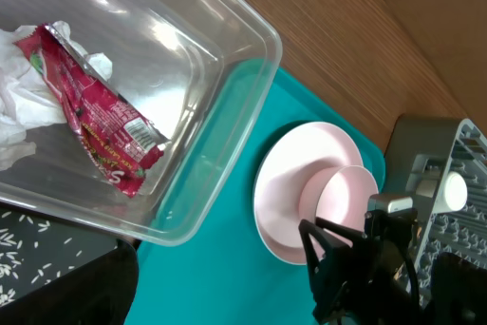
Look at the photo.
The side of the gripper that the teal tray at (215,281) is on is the left.
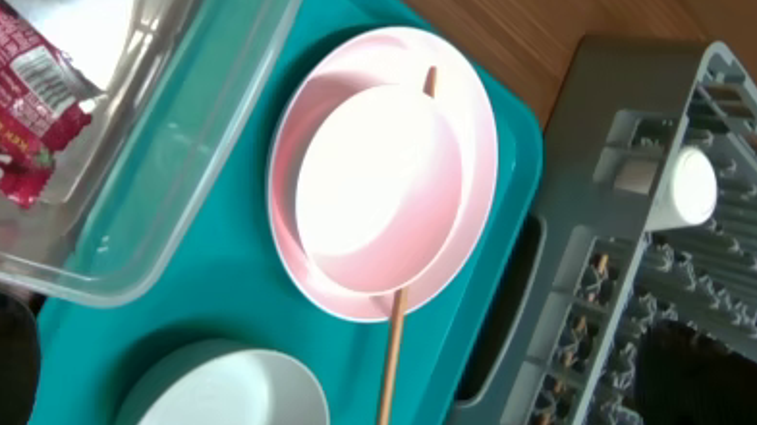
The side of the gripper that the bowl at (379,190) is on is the right.
